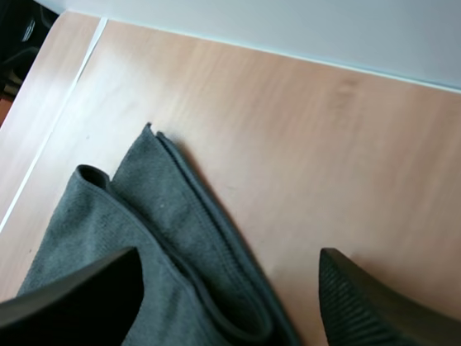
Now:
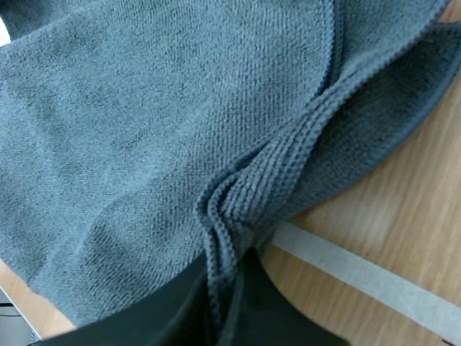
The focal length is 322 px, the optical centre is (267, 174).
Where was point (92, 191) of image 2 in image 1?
out of view
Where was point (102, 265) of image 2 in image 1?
out of view
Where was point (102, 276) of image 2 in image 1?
out of view
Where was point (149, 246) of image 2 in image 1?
out of view
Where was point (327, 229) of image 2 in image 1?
out of view
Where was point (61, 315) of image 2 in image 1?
out of view
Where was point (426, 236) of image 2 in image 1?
out of view
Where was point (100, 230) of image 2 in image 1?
out of view
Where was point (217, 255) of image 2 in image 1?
on the gripper
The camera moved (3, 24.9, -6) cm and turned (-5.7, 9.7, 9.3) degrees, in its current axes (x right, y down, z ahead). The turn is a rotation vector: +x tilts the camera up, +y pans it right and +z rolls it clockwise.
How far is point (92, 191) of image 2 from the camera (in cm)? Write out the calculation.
Match in image 1: out of view, so can't triangulate
Depth ≈ 18.5 cm
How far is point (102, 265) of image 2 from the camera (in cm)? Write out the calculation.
Match in image 1: out of view, so can't triangulate
Depth ≈ 15.6 cm
